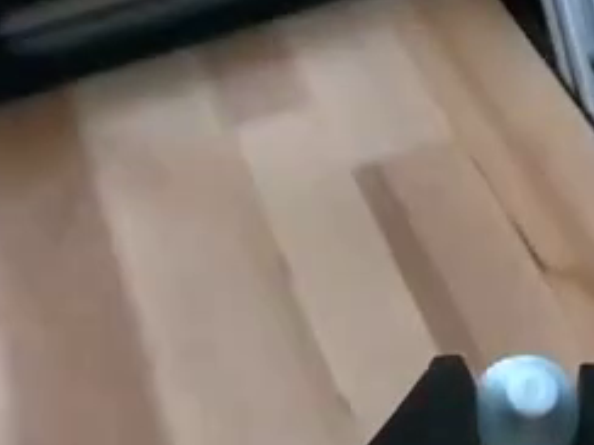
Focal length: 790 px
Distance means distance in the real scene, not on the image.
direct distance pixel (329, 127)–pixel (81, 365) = 12.6 cm
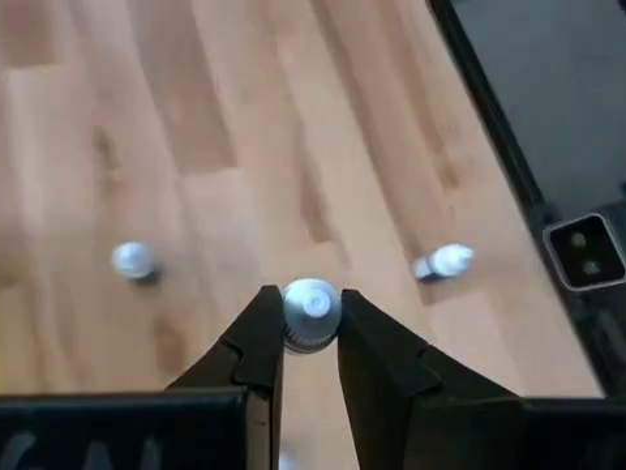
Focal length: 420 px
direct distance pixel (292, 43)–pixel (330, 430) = 26.2 cm
